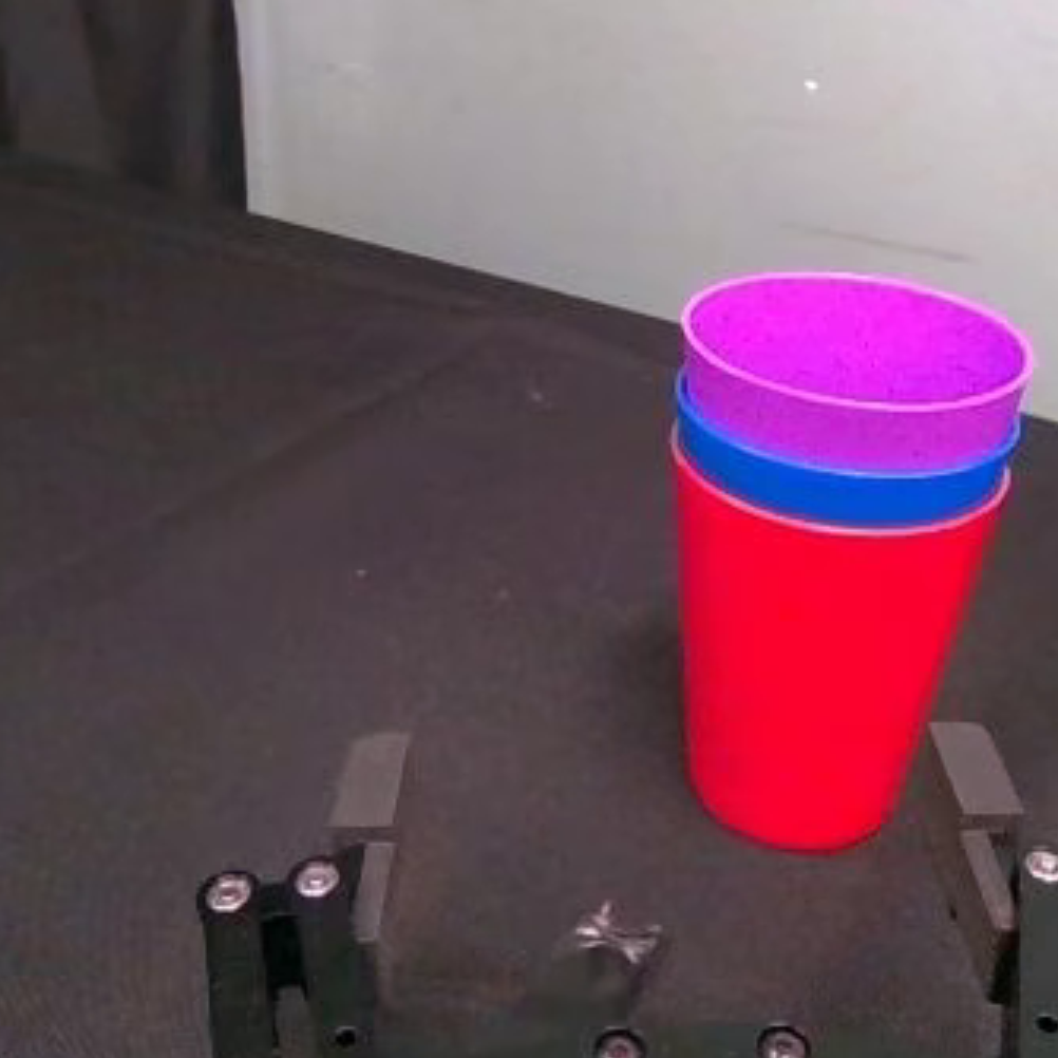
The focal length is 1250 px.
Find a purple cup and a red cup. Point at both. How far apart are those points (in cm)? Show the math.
Purple cup: at (841, 369), depth: about 25.4 cm
Red cup: at (818, 628), depth: about 22.1 cm
Offset in the image plane: about 4.8 cm
Depth offset = 25.4 - 22.1 = 3.3 cm
Total distance = sqrt(offset in the image plane^2 + depth offset^2) = sqrt(4.8^2 + 3.3^2) = 5.8 cm
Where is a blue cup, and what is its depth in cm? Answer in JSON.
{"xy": [841, 495], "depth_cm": 20.8}
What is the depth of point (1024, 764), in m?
0.280
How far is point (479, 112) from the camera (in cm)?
87.3
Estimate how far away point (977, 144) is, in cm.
70.7
